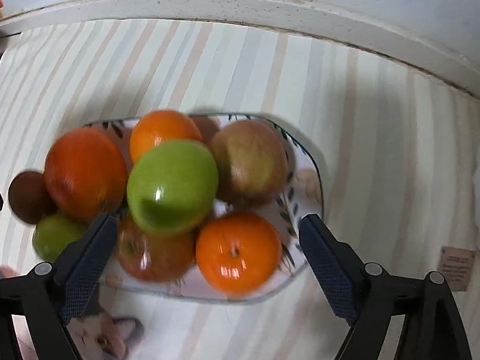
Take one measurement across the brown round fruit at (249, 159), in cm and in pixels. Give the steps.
True size ≈ 5.9 cm
Endpoints: (243, 120), (256, 203)
Apparent size = √((256 - 243)² + (203 - 120)²) = 84 px
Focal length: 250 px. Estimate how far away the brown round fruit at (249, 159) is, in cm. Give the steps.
Depth = focal length · true size / apparent size = 250 · 5.9 / 84 = 17.6 cm
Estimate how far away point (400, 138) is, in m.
0.202
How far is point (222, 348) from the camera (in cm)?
17.5
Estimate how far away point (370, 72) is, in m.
0.229
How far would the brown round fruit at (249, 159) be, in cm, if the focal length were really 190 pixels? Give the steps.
Depth = focal length · true size / apparent size = 190 · 5.9 / 84 = 13.3 cm
